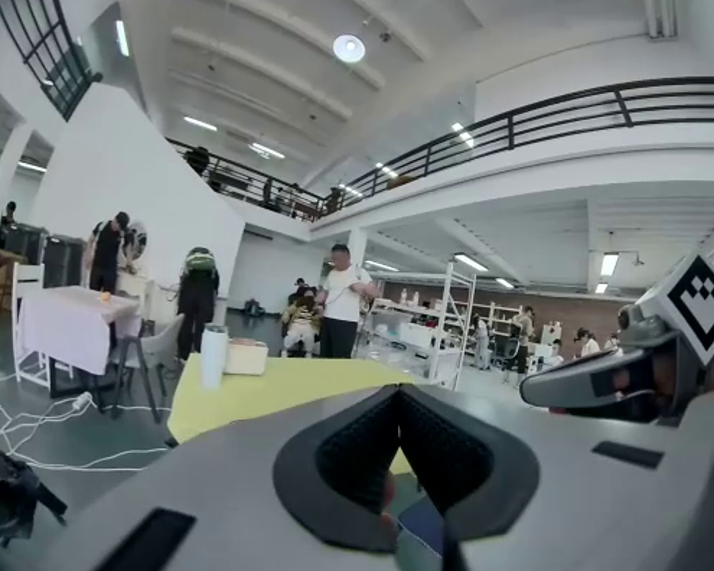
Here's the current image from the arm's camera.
How far off is the spot at (209, 219) from the table at (263, 381) (feet)?
about 11.6 ft

which is nearer, the table at (263, 381) or the spot at (470, 153)
the table at (263, 381)

Find the distance between the spot at (302, 185) and the spot at (344, 329). In feet, please.
about 26.3 ft

Of the spot at (209, 219) and the spot at (251, 93), which has the smaller depth?
the spot at (209, 219)

Can you tell if the spot at (270, 110) is closer to the camera than the spot at (478, 385)? Reply YES or NO.
NO

Of the spot at (344, 329) and the spot at (302, 185), which has the smaller depth?
the spot at (344, 329)

The spot at (470, 153) to the spot at (251, 93), how far (feet)?
about 22.0 ft

